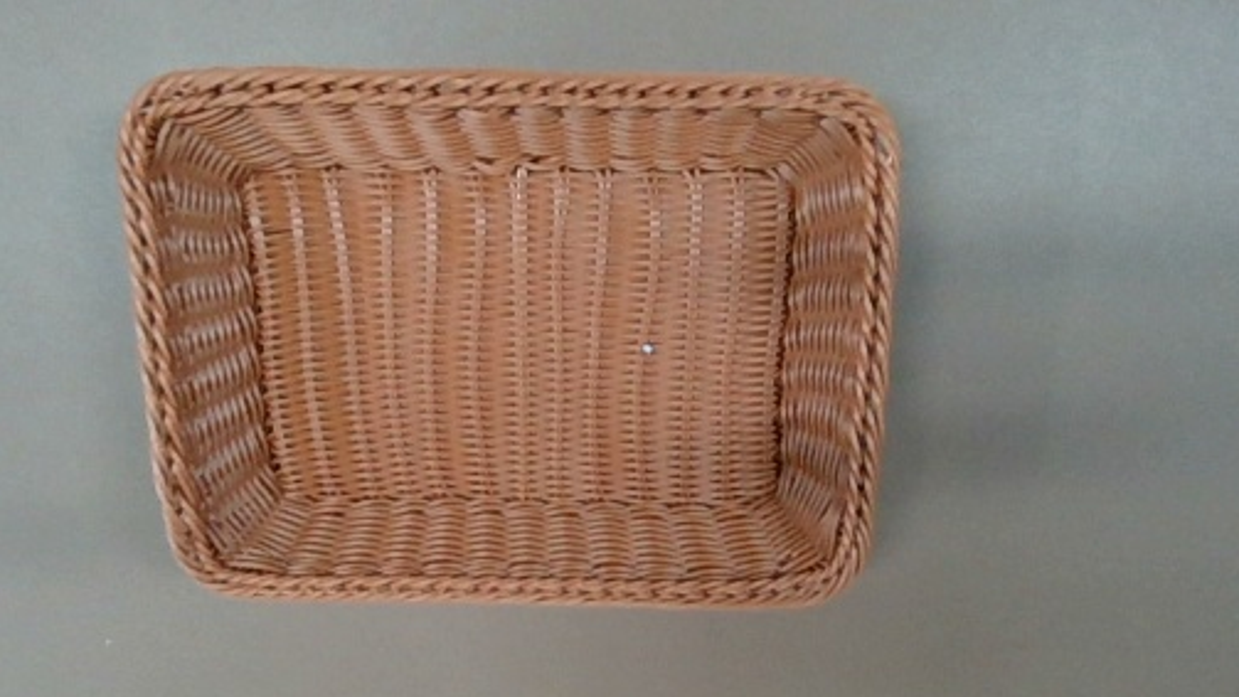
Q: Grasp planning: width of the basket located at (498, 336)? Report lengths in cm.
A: 24.3 cm.
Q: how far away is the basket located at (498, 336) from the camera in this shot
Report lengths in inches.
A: 19.5 in.
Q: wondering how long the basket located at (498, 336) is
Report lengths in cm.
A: 34.5 cm.
